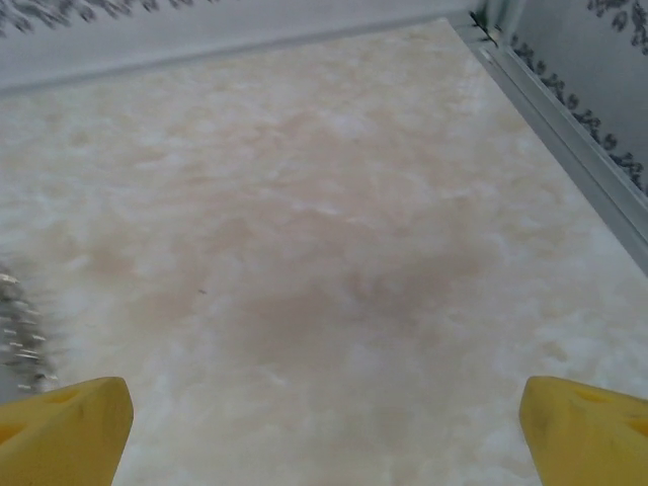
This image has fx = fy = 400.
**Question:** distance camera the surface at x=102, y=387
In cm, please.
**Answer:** ~8 cm

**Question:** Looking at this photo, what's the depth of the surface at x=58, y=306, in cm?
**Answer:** ~25 cm

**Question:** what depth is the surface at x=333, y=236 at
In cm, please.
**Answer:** ~28 cm

